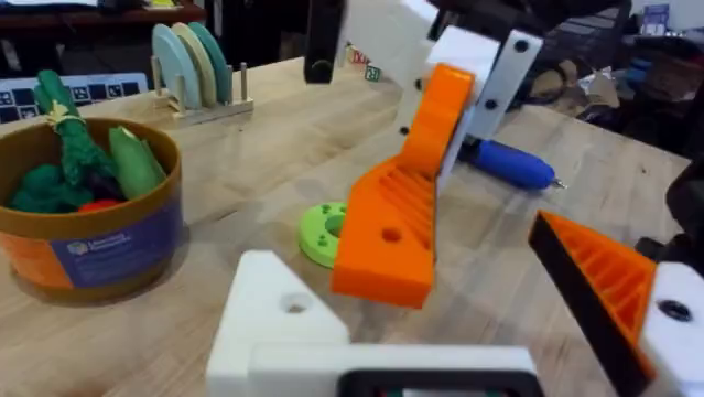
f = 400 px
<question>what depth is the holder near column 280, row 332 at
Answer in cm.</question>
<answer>10.3 cm</answer>
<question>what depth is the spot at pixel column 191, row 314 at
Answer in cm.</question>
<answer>32.0 cm</answer>
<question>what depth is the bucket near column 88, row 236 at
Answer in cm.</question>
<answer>26.6 cm</answer>
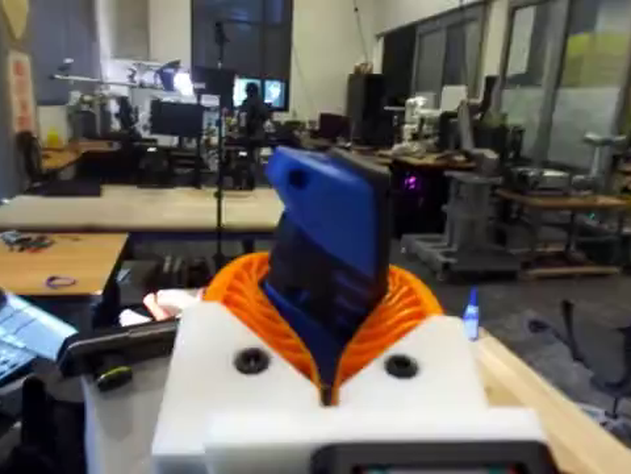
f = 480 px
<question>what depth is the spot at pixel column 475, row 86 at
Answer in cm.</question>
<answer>549.4 cm</answer>
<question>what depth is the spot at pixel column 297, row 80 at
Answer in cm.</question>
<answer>610.6 cm</answer>
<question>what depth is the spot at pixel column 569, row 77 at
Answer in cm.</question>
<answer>508.1 cm</answer>
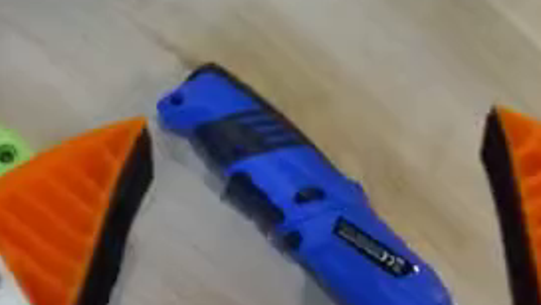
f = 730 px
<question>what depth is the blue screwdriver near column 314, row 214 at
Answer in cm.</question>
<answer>37.3 cm</answer>
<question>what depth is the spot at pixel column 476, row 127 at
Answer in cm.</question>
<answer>47.2 cm</answer>
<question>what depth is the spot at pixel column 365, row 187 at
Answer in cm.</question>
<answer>43.4 cm</answer>
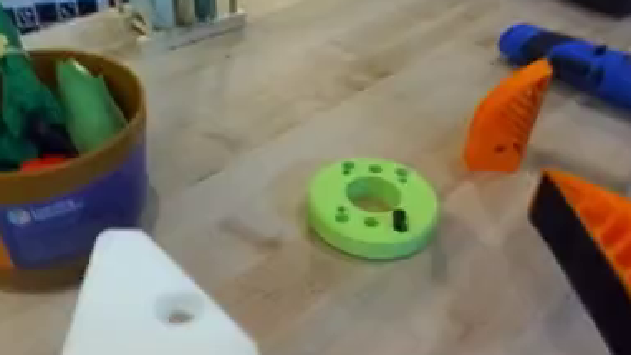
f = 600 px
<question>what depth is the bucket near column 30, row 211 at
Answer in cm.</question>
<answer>30.2 cm</answer>
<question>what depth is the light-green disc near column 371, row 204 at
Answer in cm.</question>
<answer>43.2 cm</answer>
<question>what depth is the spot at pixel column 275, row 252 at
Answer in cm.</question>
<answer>39.4 cm</answer>
